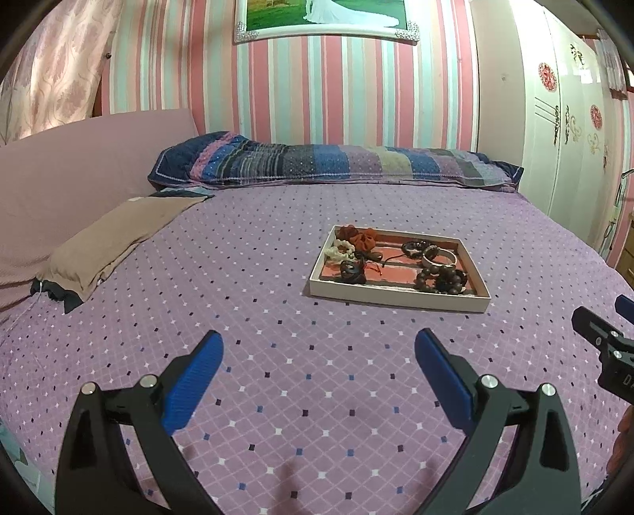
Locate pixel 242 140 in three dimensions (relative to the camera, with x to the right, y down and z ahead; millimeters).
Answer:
(-514, -817, 1484)

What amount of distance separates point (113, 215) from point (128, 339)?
0.723 metres

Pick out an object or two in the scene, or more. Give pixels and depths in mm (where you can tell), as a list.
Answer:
- pink headboard (79, 159)
- brown folded cloth (119, 238): 607 mm
- shallow white tray (396, 300): 393 mm
- long patchwork pillow (333, 164): 1131 mm
- cream scrunchie (340, 250): 548 mm
- silver bangle (439, 258)

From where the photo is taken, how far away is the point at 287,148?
1.414 m

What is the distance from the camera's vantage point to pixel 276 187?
1109 mm

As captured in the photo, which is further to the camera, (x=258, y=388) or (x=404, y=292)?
(x=404, y=292)

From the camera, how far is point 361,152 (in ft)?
3.891

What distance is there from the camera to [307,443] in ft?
0.676

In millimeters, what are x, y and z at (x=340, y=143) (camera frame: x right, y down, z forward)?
(172, -852, 1647)

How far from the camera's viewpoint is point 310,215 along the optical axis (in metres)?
0.778

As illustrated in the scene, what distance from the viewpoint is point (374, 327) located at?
359mm

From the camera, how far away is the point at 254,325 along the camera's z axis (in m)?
0.367

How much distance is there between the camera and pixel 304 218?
0.757 m

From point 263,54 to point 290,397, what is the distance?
1999 mm

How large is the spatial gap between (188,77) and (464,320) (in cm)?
225.5

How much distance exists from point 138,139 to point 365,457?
158.7cm

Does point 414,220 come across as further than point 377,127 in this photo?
No

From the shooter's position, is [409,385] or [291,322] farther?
[291,322]
